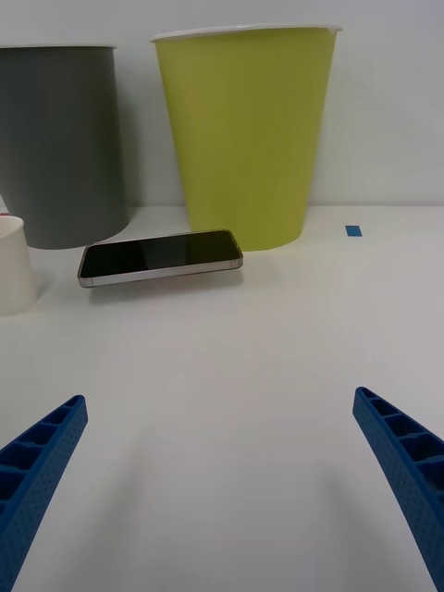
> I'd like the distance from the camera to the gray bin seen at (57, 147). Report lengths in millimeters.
Depth: 418 millimeters.
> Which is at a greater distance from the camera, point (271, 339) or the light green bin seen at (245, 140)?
I'd go with the light green bin seen at (245, 140).
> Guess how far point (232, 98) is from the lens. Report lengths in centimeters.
The camera is 35.1 centimeters from point (232, 98).
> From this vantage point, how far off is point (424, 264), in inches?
The camera is 16.0 inches from point (424, 264).
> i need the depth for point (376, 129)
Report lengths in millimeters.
Looks like 515 millimeters.
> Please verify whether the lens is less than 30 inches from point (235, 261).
yes
